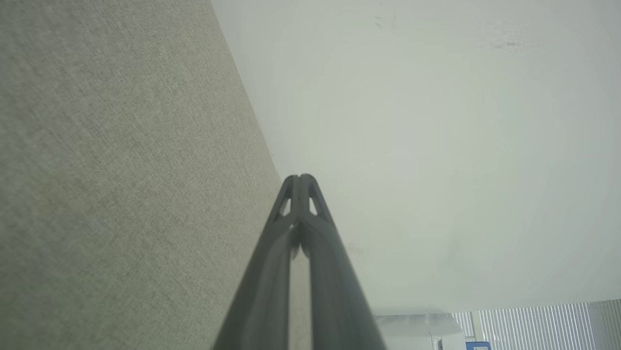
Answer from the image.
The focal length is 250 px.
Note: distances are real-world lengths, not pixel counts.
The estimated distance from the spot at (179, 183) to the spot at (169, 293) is 3.3in.
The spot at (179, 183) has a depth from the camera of 8.4in.
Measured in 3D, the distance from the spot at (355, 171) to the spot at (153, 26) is 23.2in.
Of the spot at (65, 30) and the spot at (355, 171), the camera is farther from the spot at (355, 171).
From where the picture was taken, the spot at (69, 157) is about 5.2in away.
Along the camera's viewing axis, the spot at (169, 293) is 7.5in out.
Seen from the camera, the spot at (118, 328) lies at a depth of 6.0in.
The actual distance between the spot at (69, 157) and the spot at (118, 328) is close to 4.1in.
